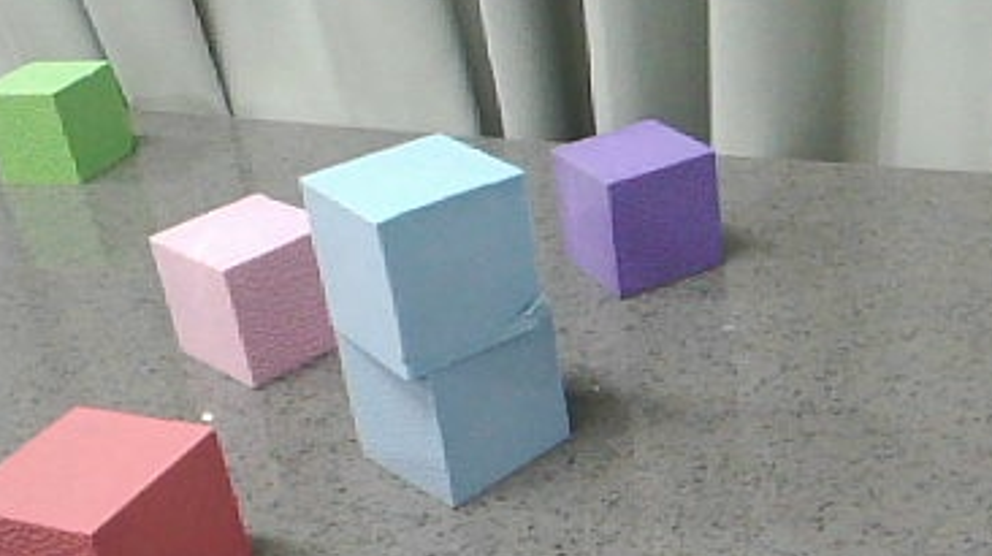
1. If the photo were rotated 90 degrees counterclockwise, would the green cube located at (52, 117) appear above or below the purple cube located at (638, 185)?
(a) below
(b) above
a
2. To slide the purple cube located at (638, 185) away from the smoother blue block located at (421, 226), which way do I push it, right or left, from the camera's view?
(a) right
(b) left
a
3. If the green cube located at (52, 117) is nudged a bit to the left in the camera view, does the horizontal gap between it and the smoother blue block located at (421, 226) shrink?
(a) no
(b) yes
a
